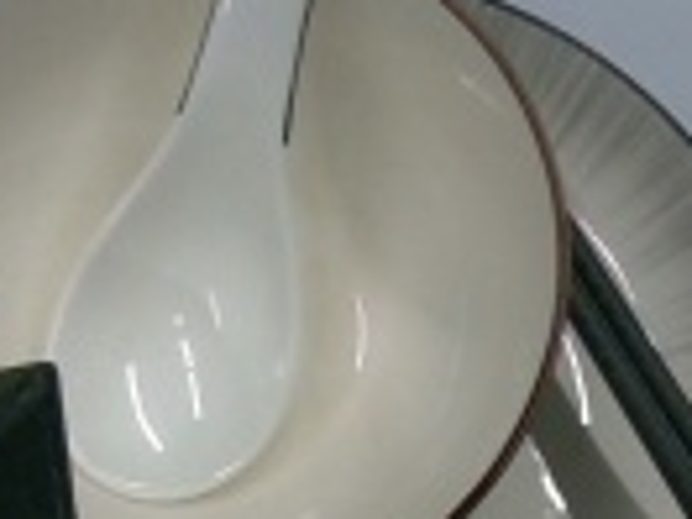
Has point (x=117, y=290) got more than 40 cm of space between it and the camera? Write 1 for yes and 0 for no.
0

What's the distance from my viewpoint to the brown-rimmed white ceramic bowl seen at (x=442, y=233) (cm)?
It's about 21.2 cm away.

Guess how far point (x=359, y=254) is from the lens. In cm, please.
Approximately 22.7 cm.

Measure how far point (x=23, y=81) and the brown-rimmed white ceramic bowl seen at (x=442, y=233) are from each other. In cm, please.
They're about 7.6 cm apart.

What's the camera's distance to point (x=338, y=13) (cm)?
I'd say 19.9 cm.

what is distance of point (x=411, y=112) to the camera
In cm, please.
Point (x=411, y=112) sits about 20.6 cm away.

